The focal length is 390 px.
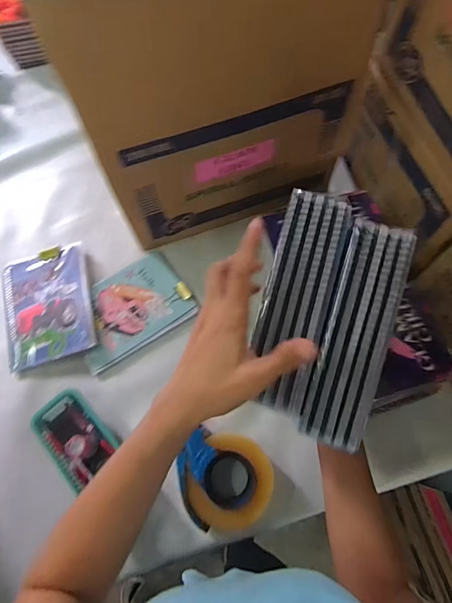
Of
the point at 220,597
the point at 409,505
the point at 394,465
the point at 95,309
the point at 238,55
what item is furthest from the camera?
the point at 409,505

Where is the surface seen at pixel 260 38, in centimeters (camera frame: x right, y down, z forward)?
(4.5, -33.8, 50.1)

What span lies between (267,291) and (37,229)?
67.6cm

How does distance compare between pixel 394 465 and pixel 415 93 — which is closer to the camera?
pixel 415 93

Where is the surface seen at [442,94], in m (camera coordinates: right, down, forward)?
(0.300, -0.287, 0.541)

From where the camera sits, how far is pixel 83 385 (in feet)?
2.298

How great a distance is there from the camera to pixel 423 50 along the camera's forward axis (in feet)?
1.828

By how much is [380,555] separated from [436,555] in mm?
719

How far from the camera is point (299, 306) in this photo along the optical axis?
0.351 metres

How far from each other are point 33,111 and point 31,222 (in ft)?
1.112

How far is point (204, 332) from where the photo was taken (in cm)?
30.9

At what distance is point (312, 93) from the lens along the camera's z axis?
1.893 ft

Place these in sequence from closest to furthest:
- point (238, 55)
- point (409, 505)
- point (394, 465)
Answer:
point (238, 55)
point (394, 465)
point (409, 505)

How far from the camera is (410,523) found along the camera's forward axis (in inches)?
40.85

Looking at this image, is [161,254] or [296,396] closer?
[296,396]

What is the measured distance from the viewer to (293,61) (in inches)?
20.71

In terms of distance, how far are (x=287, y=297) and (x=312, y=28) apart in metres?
0.377

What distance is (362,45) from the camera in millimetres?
519

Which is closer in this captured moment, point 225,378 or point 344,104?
point 225,378

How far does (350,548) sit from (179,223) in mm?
589

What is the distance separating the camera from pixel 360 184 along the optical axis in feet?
2.696

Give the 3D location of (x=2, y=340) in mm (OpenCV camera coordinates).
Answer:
(-422, 73, 736)

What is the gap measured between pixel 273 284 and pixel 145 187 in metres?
0.389
